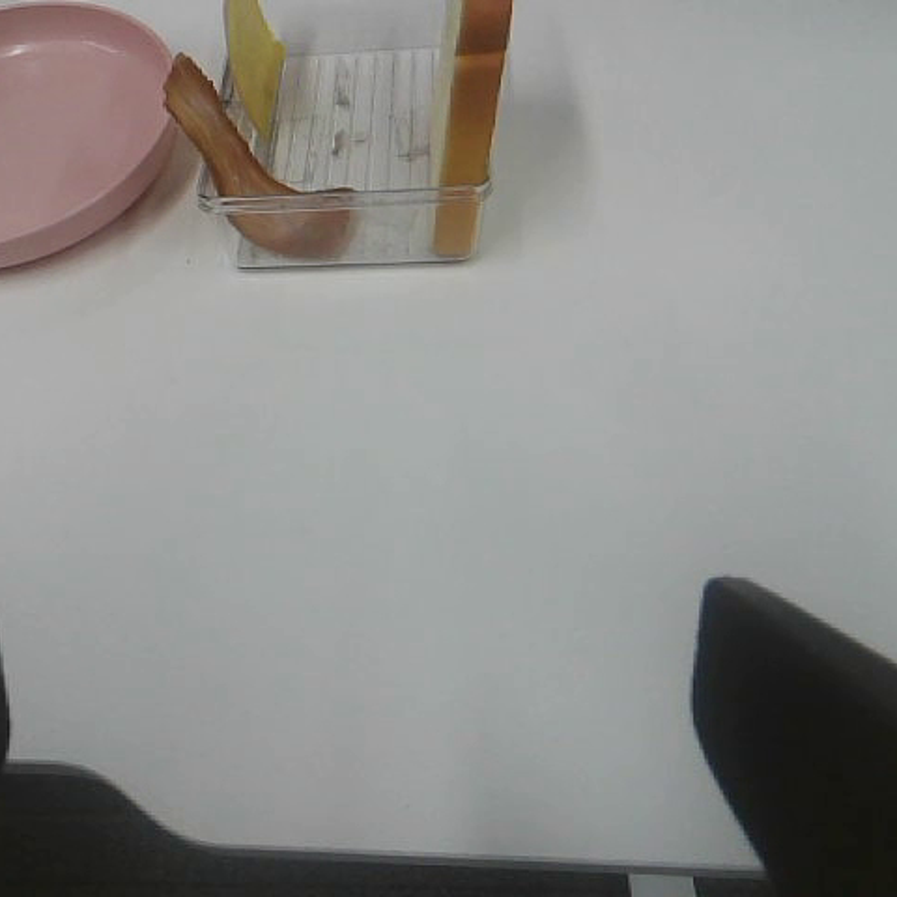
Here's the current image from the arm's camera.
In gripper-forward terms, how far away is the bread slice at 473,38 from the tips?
28.0 centimeters.
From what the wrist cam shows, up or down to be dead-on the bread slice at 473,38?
Up.
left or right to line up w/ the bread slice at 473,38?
Right.
